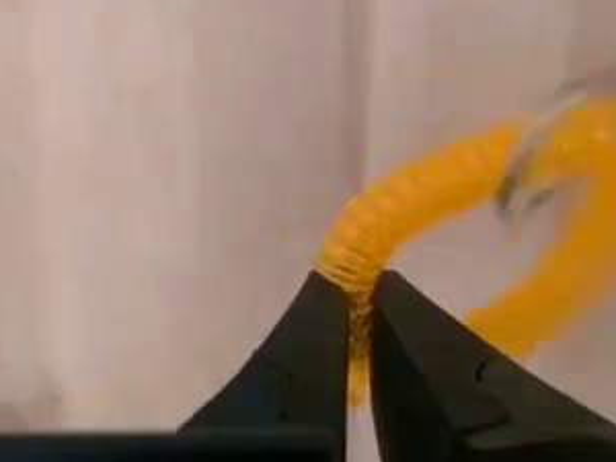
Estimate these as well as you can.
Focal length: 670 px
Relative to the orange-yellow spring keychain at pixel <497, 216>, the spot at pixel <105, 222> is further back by 0.03 meters.
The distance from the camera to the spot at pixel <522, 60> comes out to 0.16 meters.
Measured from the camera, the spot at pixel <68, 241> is 0.20 meters away.
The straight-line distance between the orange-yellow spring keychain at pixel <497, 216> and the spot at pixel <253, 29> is 0.08 meters.
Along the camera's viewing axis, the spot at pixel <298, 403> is 0.07 meters out.
